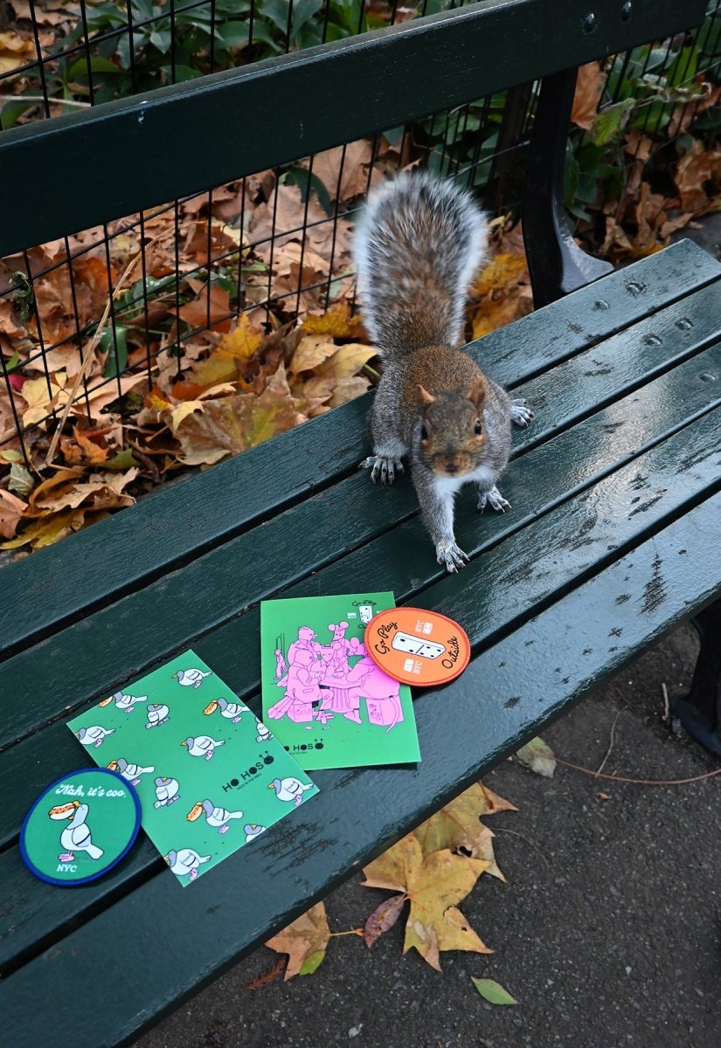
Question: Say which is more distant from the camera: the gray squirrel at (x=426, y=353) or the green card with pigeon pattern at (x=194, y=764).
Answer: the gray squirrel

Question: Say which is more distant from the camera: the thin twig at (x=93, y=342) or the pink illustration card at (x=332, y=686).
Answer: the thin twig

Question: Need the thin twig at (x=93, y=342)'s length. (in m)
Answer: 0.273 metres

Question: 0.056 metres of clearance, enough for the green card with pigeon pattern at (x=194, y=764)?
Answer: no

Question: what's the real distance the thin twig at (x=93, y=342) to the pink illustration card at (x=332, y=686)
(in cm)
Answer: 58.6 centimetres

